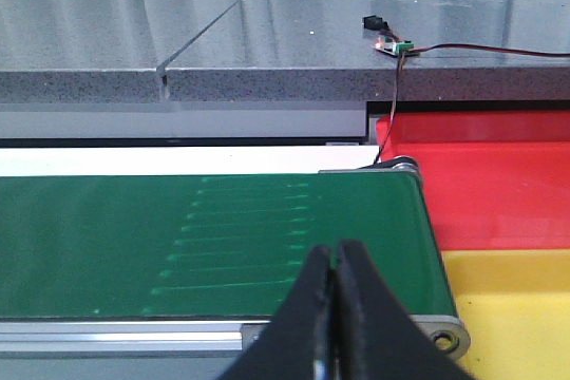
Operator: Would moving right or moving left take the gripper away from the red plastic tray at (517, 179)?
Robot: left
Operator: To get to the yellow plastic tray at (569, 327), what vertical direction in the photo does the red plastic tray at (517, 179) need to move in?
Robot: down
Operator: In this image, should the gripper shift left or right to widen the gap between itself and the yellow plastic tray at (569, 327)?
Robot: left
